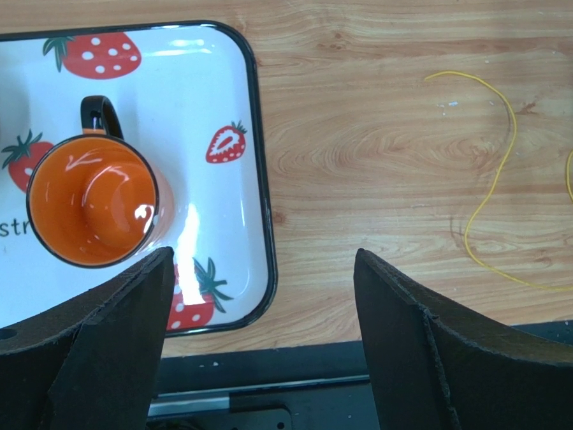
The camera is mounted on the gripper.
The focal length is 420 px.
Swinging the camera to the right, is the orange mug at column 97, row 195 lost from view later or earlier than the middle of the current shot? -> earlier
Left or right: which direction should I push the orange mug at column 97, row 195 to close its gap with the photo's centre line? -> right
